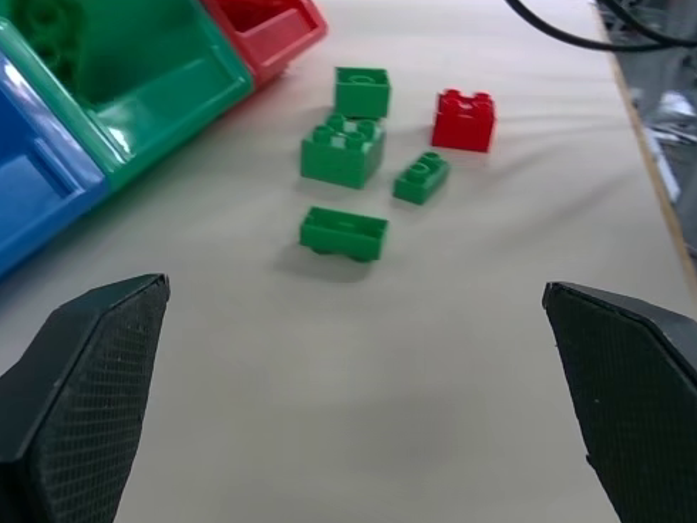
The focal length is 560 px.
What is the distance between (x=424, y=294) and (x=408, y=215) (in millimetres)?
57

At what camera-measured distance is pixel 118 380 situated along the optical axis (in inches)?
2.97

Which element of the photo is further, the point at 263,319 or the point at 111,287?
the point at 263,319

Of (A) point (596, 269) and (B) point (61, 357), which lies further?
(A) point (596, 269)

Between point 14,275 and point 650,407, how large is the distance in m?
0.209

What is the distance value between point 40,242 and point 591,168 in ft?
0.899

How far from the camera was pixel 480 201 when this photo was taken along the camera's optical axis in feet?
0.901

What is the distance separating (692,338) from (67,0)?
338 mm

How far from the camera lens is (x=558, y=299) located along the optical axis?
96mm

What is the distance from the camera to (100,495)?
69 mm

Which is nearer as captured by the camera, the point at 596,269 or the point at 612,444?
the point at 612,444

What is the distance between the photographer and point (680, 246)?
256 mm

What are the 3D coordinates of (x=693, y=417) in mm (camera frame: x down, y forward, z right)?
(18, 66, 40)

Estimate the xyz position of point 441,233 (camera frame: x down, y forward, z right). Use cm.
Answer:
(-1.2, 24.8, 4.1)

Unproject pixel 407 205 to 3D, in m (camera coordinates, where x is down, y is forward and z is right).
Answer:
(-0.027, 0.266, 0.028)

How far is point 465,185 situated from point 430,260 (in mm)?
72

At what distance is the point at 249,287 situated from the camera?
20.7cm

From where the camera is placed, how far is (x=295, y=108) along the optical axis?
0.351 metres

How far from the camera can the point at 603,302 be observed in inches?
3.35

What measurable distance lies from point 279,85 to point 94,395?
345 mm

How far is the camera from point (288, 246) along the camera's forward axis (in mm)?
231

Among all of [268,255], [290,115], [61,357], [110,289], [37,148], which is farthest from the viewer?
[290,115]

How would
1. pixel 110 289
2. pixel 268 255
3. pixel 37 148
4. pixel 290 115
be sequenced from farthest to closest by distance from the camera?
pixel 290 115
pixel 268 255
pixel 37 148
pixel 110 289
